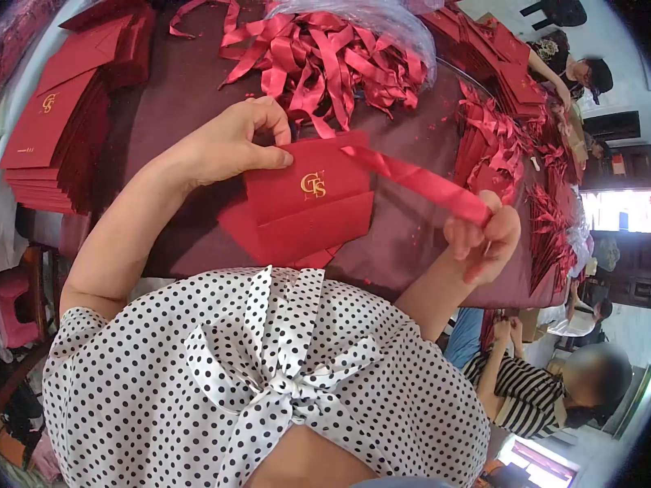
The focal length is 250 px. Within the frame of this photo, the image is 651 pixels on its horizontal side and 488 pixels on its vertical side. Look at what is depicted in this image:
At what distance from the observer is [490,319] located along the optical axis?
0.79m

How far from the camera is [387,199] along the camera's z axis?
0.35m

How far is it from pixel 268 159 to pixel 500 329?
928 millimetres

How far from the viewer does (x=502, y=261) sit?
0.613ft

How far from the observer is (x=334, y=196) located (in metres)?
0.27

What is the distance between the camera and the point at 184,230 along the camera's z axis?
0.26 m

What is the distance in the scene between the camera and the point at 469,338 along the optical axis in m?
0.80

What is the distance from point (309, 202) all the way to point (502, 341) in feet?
2.75

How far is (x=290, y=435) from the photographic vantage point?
0.401 ft

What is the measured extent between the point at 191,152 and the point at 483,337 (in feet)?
3.46

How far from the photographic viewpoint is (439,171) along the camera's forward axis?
374 mm

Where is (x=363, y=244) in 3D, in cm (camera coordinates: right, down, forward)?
(5.1, 0.0, 33.5)

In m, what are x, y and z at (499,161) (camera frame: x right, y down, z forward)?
(0.321, -0.148, 0.354)

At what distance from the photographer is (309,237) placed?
0.940 feet

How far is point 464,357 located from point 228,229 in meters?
0.95

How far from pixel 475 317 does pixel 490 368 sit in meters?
0.23

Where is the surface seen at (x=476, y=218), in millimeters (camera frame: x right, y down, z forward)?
(105, -17, 149)
